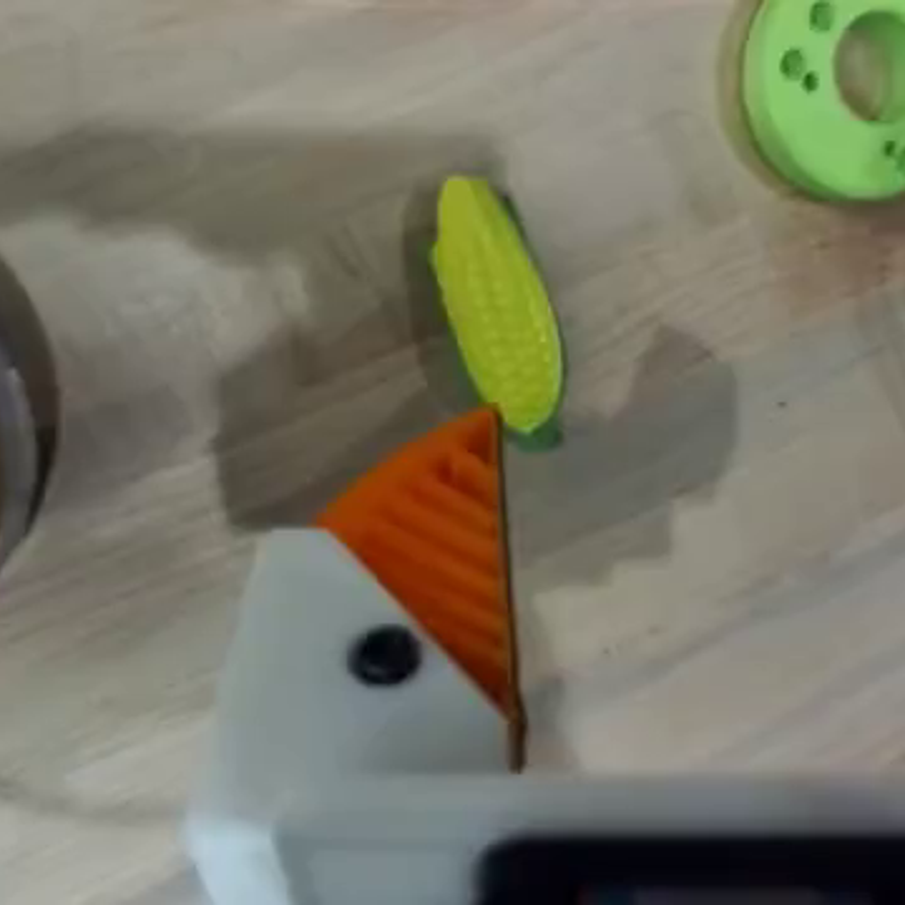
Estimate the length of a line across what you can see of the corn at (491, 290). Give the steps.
Real size ~ 9.7 cm
Endpoints: (454, 177), (545, 449)
Apparent size = sqrt((545 - 454)**2 + (449 - 177)**2) = 287 px
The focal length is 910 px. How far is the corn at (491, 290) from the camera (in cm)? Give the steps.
Distance from the camera = focal length * real size / apparent size = 910 * 9.7 / 287 = 30.8 cm
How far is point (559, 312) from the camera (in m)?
0.340
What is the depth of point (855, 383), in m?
0.373
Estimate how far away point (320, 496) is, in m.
0.318
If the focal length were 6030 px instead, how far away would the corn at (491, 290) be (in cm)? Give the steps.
Distance from the camera = focal length * real size / apparent size = 6030 * 9.7 / 287 = 203.8 cm
